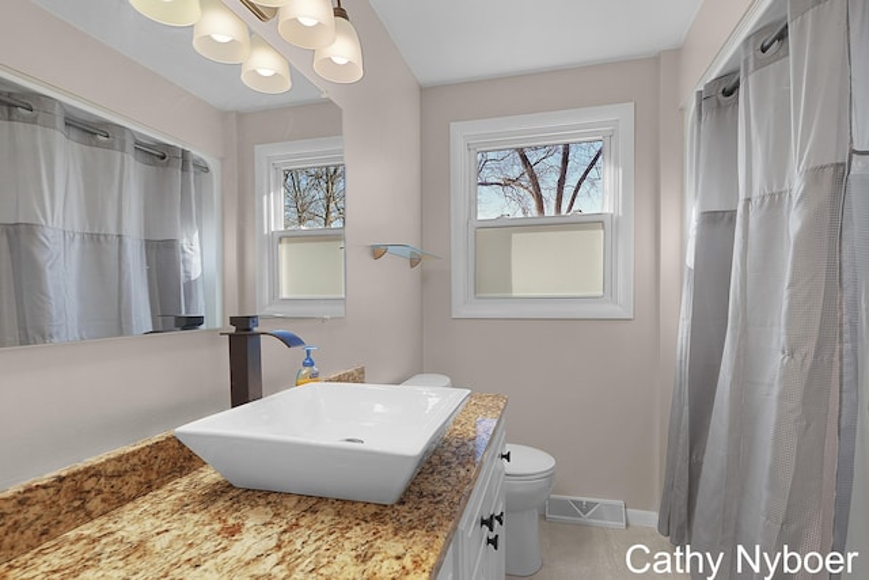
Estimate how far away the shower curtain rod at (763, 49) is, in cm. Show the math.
Edge pixels: (788, 24), (721, 96)
True span ~ 32.5 cm
Span in the image = sqrt((788 - 721)**2 + (96 - 24)**2) = 98 px
Focal length ~ 430 px
Distance = focal length * true span / span in the image = 430 * 32.5 / 98 = 142.6 cm
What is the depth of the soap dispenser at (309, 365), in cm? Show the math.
Edge pixels: (307, 345), (307, 383)
True span ~ 11.6 cm
Span in the image = 383 - 345 = 38 px
Distance = focal length * true span / span in the image = 430 * 11.6 / 38 = 131.3 cm
